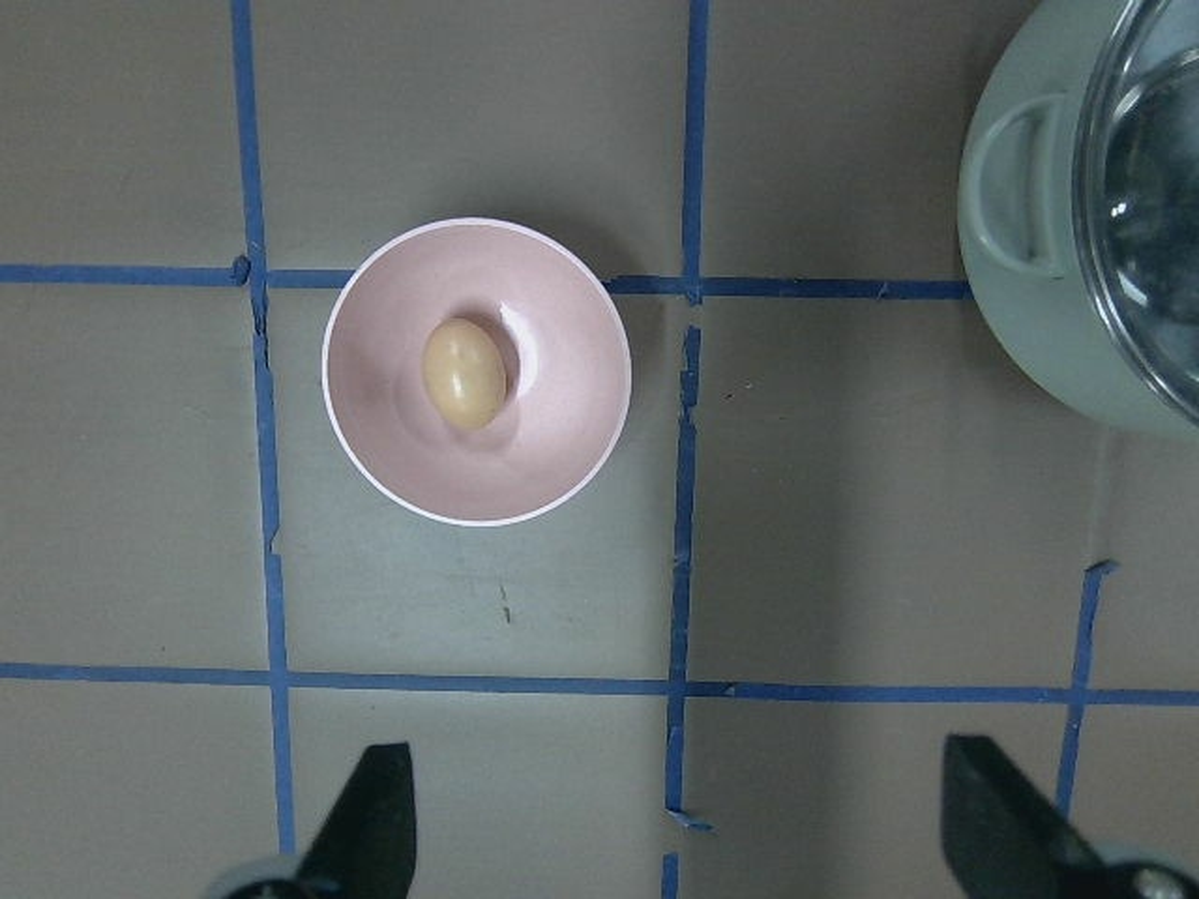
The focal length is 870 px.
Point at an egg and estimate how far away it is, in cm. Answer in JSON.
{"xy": [463, 371], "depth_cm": 44.2}
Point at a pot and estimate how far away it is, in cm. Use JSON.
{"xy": [1040, 281], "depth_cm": 36.9}
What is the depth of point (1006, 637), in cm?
51.0
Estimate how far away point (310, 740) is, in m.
0.529
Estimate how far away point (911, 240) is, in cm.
46.6
